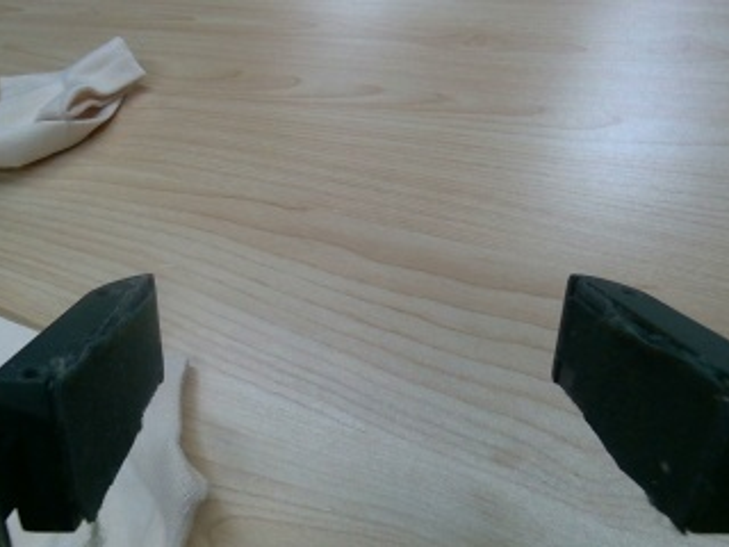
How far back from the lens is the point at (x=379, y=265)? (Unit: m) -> 0.199 m
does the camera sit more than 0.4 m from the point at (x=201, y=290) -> No
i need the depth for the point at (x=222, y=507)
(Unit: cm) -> 14.7 cm
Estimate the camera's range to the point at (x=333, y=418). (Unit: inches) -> 6.4 in
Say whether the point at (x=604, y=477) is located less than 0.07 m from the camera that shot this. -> No
